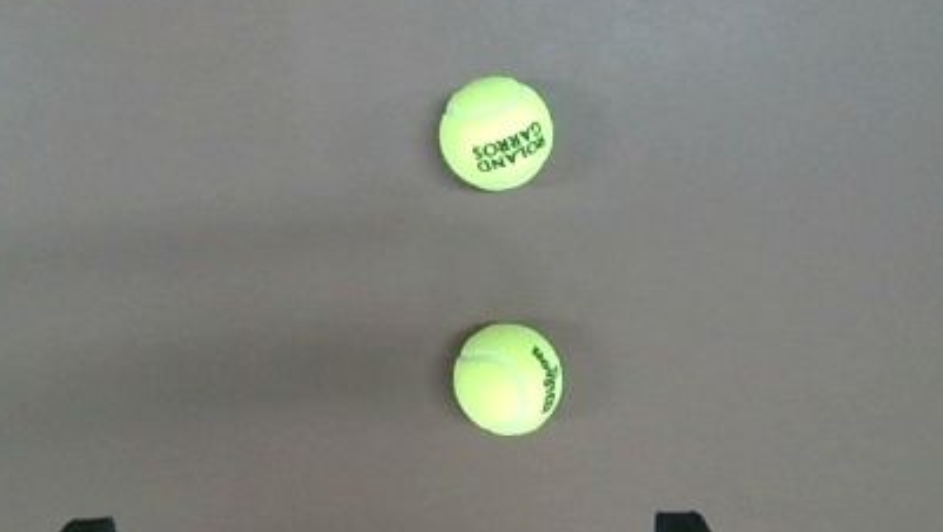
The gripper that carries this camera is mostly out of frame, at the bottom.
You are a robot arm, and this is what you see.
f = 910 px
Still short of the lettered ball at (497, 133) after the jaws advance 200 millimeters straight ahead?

Yes.

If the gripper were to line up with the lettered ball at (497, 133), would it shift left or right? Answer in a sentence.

In this image, the lettered ball at (497, 133) sits on the gripper's right.

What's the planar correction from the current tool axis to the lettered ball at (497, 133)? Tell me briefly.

Move 43 millimeters to the right and 55 millimeters up.

